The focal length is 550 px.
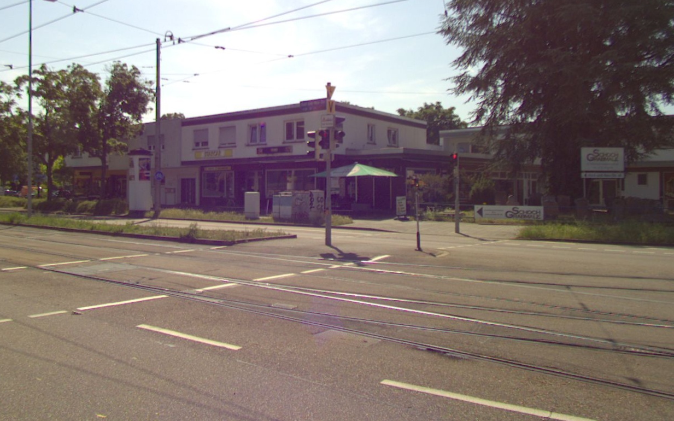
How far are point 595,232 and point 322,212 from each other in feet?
38.7

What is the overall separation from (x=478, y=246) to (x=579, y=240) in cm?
518

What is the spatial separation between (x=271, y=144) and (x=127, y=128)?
12322 mm

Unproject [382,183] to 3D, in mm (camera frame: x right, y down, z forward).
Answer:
(2787, -1669, 35335)

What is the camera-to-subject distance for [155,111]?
3250 centimetres

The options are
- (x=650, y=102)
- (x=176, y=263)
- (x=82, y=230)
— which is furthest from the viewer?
(x=650, y=102)

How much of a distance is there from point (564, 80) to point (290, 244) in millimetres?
19902

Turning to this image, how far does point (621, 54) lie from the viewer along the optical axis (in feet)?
96.0

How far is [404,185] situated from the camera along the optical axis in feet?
117

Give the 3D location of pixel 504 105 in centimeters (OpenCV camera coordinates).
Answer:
(962, -601, 3332)

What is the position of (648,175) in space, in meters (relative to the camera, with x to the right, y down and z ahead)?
(23.81, -2.73, 46.06)

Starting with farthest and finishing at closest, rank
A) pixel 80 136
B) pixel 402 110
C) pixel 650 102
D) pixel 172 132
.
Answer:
1. pixel 402 110
2. pixel 172 132
3. pixel 80 136
4. pixel 650 102

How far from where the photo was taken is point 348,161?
35.7 metres

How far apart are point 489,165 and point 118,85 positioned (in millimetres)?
24671

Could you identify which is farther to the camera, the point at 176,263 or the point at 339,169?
the point at 339,169

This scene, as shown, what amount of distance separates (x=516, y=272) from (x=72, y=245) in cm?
1177

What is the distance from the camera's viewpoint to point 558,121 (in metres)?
32.3

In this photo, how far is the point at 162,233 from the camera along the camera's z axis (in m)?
16.9

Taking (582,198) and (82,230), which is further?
(582,198)

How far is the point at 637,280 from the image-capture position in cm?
1037

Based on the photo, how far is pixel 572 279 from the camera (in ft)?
34.3

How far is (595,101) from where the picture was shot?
3272 centimetres

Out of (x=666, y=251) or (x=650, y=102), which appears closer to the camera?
(x=666, y=251)
